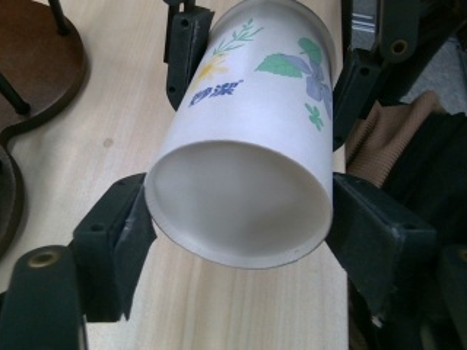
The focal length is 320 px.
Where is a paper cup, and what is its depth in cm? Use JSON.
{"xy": [240, 175], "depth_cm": 8.2}
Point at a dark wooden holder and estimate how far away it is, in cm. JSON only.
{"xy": [37, 56], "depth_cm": 20.2}
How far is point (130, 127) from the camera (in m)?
0.200
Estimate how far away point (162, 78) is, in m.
0.218
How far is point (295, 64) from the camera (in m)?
0.097
